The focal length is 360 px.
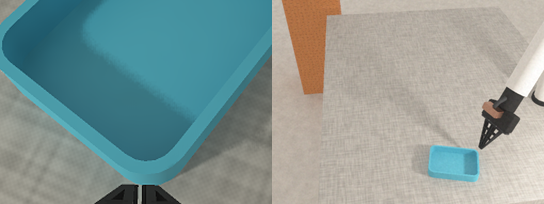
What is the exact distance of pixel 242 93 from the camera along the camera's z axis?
0.195m

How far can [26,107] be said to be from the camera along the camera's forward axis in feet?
0.663

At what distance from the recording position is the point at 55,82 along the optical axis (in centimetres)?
20.3

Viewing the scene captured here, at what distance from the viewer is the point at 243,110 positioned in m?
0.191

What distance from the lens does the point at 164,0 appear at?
0.718 ft

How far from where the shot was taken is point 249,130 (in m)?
0.186

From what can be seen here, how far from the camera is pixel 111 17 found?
0.217 meters

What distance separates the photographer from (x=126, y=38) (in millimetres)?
211

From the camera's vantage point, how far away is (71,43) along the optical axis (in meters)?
0.212
